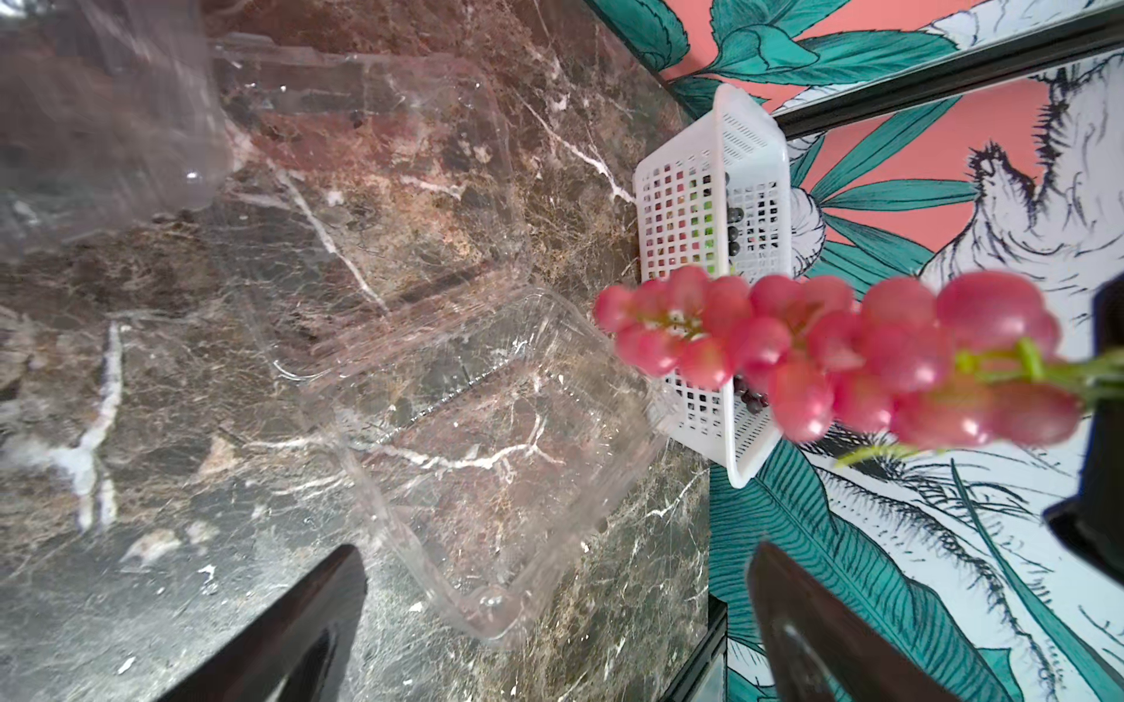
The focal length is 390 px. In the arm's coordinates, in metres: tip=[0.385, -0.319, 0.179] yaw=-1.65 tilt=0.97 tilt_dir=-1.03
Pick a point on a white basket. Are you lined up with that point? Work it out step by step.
White basket: pixel (720, 427)
Spot straight below the gripper: (309, 455)
Offset right in the image ~ 0.311 m
Offset up in the image ~ -0.018 m, ignoring height (the point only appears above the landing spot because of the viewpoint)
Image right, in the arm's axes = (cos(yaw), sin(yaw)) = (cos(-1.65), sin(-1.65)) = (-0.079, -0.997)
Image up, in the arm's axes = (-sin(yaw), cos(yaw)) = (0.997, -0.079)
Move = offset right * image right + offset up * image up = 0.311 * (-0.079, -0.997) + (-0.018) * (0.997, -0.079) = (-0.043, -0.309) m
Target = tip + move = (0.385, -0.319) + (-0.043, -0.309) = (0.342, -0.628) m
Length of the move = sqrt((-0.043)**2 + (-0.309)**2) = 0.312 m
Lined up (within 0.02 m)? 0.312 >= 0.02, so no
